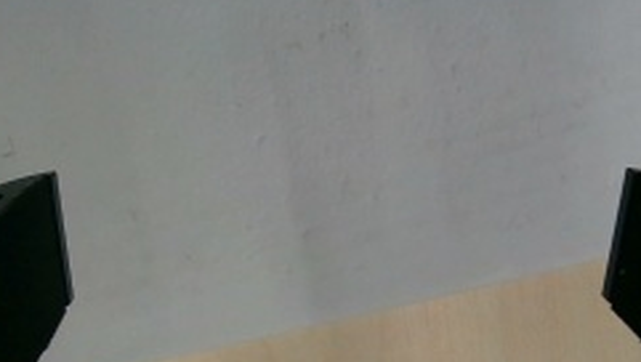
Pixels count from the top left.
Q: how far away is the point at [535, 43] from the camera in this shot
I need it in cm. Number only.
A: 22.1
Q: Along the viewing direction, how far away is the point at [246, 262]? I need it in cm. Number only.
A: 23.4
Q: how far apart the point at [67, 17] and the point at [246, 262]
I need it in cm. Number only.
A: 11.6
Q: What depth does the camera see the point at [59, 166] at? I need it in cm. Number only.
A: 21.6
Q: how far between the point at [171, 59] and the point at [535, 43]
I need it in cm. Number only.
A: 13.6
